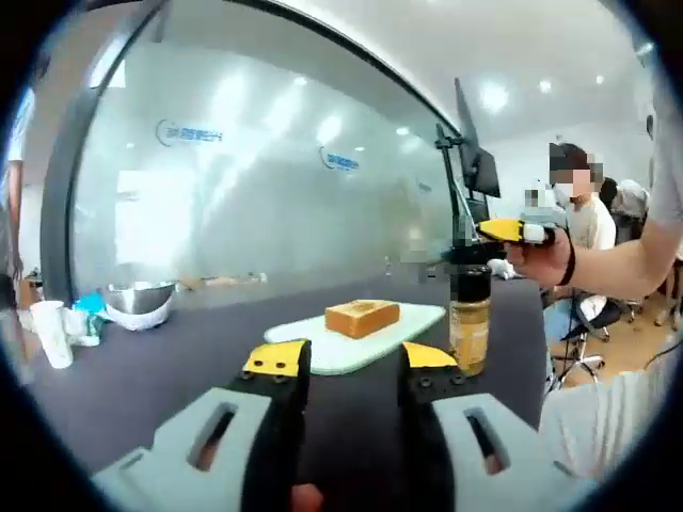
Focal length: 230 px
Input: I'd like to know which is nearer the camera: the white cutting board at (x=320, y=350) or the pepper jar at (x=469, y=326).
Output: the pepper jar
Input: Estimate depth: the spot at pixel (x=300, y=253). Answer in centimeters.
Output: 81.2 cm
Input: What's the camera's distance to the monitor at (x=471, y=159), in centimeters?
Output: 84.0 cm
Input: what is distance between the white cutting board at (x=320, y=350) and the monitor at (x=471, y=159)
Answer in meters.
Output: 0.969 m
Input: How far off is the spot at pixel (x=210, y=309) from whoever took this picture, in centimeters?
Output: 51.7 cm
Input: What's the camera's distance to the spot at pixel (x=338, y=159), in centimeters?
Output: 97.2 cm
